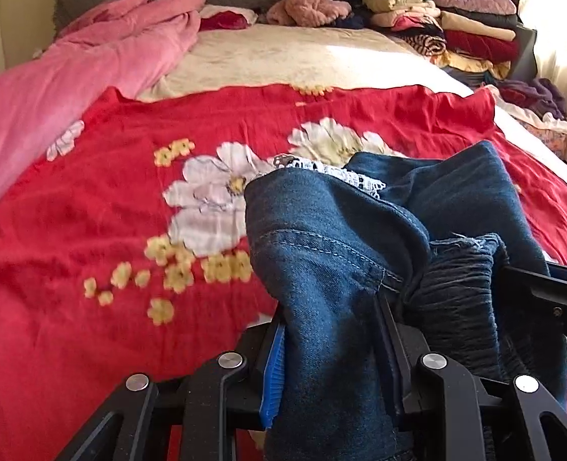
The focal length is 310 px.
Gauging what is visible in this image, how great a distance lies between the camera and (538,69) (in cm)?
117.5

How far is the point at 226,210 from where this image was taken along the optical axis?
278 mm

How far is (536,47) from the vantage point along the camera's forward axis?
44.09 inches

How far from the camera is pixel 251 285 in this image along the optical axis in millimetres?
227

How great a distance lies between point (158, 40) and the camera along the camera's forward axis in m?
0.693

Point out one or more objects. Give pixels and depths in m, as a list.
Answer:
- red floral bedspread (78, 259): 0.238 m

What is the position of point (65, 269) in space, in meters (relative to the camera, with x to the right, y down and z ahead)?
(-0.202, 0.035, 0.231)

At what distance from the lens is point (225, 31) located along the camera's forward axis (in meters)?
1.245

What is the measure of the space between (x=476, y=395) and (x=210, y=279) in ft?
0.659

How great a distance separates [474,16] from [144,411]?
1.999 meters

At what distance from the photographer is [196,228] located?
26.4 cm

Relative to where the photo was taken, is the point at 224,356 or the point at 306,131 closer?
the point at 224,356

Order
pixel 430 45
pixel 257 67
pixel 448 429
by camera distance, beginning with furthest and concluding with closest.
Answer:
pixel 430 45 > pixel 257 67 > pixel 448 429

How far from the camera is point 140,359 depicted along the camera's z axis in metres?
0.185

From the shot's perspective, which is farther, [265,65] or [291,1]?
[291,1]

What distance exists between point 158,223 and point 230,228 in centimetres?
6.9

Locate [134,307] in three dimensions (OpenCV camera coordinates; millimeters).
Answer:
(-116, 58, 215)

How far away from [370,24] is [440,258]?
177.9 cm
